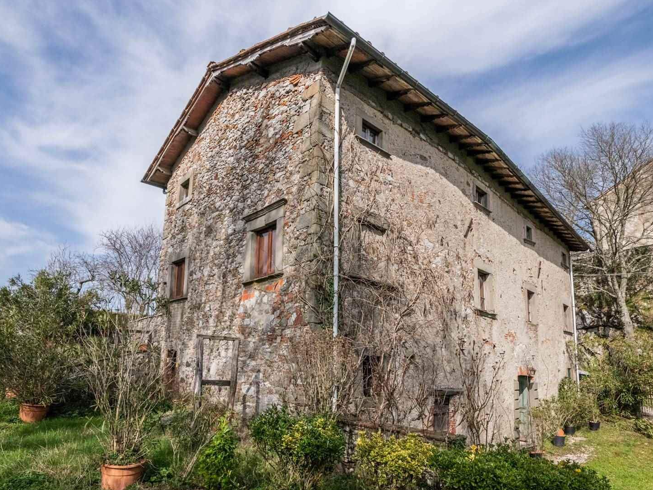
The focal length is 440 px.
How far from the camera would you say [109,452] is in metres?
5.00

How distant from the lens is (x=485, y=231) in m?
11.1

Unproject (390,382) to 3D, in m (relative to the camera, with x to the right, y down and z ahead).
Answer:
(0.85, 1.84, 5.86)

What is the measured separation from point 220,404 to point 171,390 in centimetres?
259

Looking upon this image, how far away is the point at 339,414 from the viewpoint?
525 cm

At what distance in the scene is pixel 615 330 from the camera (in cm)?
1928

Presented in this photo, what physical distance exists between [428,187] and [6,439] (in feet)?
27.8

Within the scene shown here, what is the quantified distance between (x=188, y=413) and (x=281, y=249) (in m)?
2.86

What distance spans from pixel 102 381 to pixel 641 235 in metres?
24.7

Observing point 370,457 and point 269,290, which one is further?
point 269,290

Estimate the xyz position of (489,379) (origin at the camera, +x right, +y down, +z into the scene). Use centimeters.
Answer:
(369, 305, 1001)

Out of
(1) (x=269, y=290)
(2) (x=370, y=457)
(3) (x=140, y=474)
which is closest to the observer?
(2) (x=370, y=457)

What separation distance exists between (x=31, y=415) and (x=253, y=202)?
18.3 feet

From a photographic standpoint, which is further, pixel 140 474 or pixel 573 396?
pixel 573 396

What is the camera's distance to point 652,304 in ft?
62.5

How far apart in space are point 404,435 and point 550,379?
11.1 meters

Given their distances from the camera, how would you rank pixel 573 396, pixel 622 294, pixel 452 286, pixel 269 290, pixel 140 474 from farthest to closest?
1. pixel 622 294
2. pixel 573 396
3. pixel 452 286
4. pixel 269 290
5. pixel 140 474

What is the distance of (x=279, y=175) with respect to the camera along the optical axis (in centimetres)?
770

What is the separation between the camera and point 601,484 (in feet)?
10.9

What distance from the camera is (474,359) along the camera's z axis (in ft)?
17.5

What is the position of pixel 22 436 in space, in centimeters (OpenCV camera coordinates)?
(-480, 301, 665)

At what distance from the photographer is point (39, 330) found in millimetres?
8143

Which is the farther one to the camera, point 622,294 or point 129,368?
point 622,294
